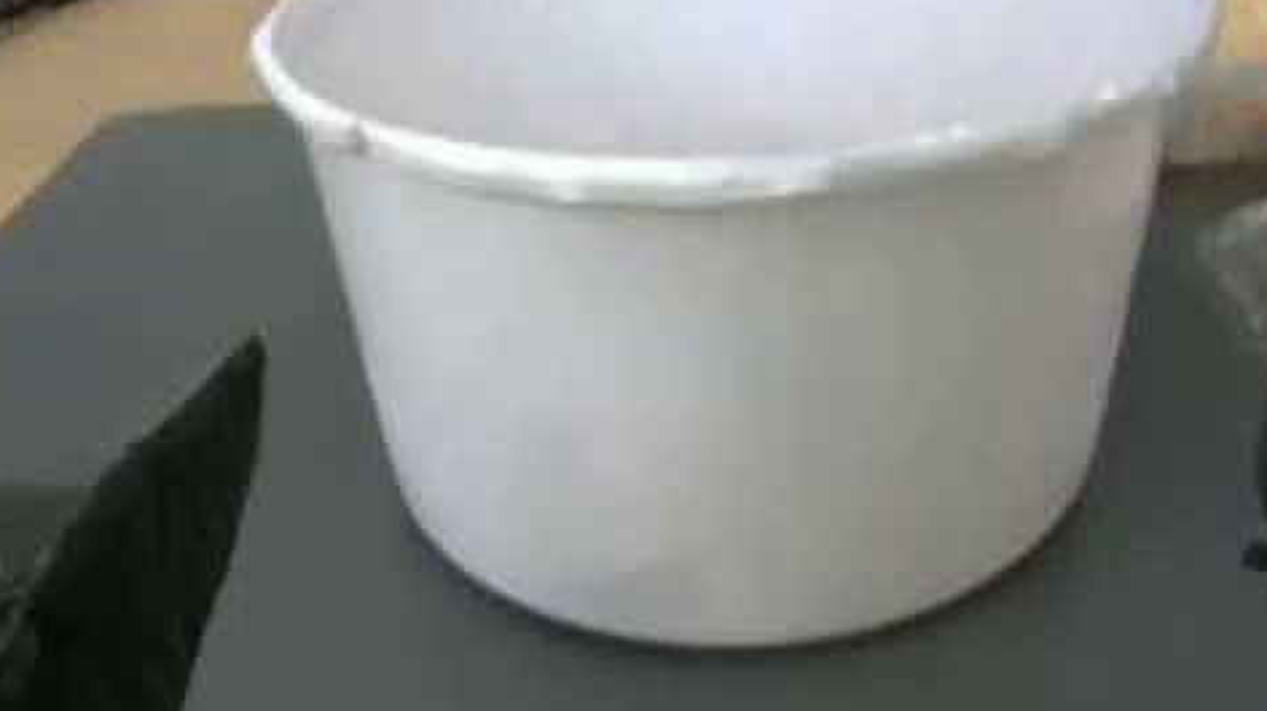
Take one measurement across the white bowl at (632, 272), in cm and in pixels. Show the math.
Actual size ≈ 17.0 cm
Opposite edges: (352, 308), (1146, 209)
Apparent size = sqrt((1146 - 352)^2 + (308 - 209)^2) = 800 px
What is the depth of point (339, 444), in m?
0.371
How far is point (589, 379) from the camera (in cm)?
25.9
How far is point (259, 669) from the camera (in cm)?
29.9
